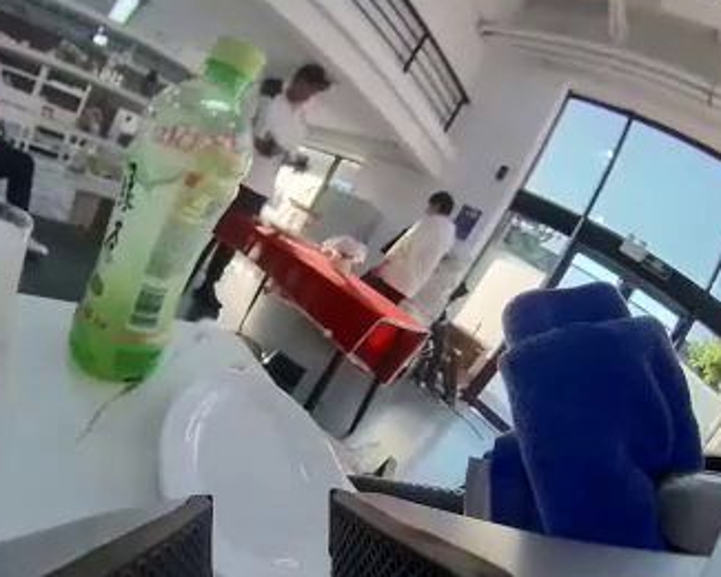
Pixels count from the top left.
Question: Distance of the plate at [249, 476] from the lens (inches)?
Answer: 7.2

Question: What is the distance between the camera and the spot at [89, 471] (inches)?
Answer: 4.6

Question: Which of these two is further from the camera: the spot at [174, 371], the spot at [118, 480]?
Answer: spot at [174, 371]

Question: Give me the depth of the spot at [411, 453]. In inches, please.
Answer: 83.1

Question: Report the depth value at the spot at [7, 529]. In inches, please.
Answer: 2.7

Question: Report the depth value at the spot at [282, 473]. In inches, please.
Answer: 8.1

